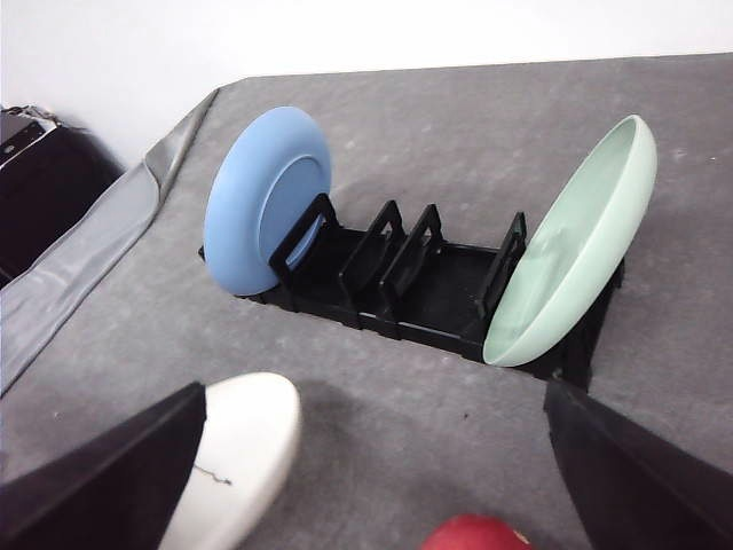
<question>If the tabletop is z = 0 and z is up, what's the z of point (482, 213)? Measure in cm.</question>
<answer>~0.0 centimetres</answer>
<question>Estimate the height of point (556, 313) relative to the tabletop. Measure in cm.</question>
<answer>~13.0 centimetres</answer>
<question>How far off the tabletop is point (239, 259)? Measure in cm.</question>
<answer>~10.6 centimetres</answer>
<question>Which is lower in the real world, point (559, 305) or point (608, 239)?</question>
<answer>point (559, 305)</answer>
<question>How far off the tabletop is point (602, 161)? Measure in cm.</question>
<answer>~11.2 centimetres</answer>
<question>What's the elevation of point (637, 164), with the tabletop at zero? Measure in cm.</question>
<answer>~17.7 centimetres</answer>
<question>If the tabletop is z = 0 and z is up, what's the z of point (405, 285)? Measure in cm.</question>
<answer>~3.1 centimetres</answer>
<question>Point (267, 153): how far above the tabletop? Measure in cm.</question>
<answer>~17.1 centimetres</answer>
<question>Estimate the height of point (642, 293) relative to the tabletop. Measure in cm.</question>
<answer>~0.0 centimetres</answer>
